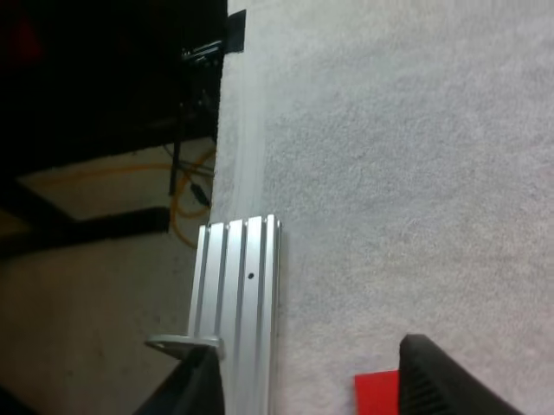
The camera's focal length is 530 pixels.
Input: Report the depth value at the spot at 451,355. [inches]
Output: 15.2 inches
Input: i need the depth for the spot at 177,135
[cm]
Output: 147.0 centimetres
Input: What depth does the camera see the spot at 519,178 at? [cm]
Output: 43.2 centimetres
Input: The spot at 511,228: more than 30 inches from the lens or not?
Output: no
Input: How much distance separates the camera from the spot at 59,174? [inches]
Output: 71.0 inches
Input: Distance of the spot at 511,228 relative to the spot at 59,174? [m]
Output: 1.690 metres
